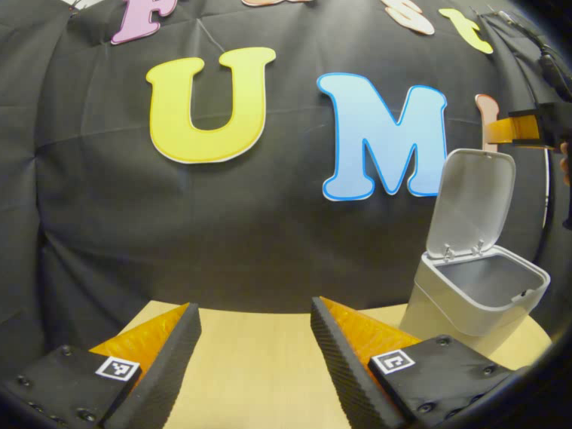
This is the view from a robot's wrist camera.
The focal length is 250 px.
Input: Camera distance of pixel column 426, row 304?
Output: Along the camera's viewing axis, pixel column 426, row 304 is 32.8 cm out.
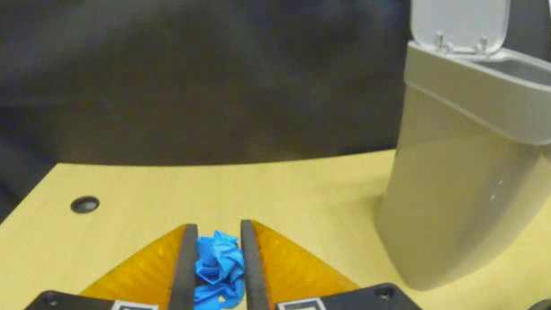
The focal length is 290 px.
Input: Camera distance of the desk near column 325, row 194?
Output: Along the camera's viewing axis, the desk near column 325, row 194 is 52.2 cm out.
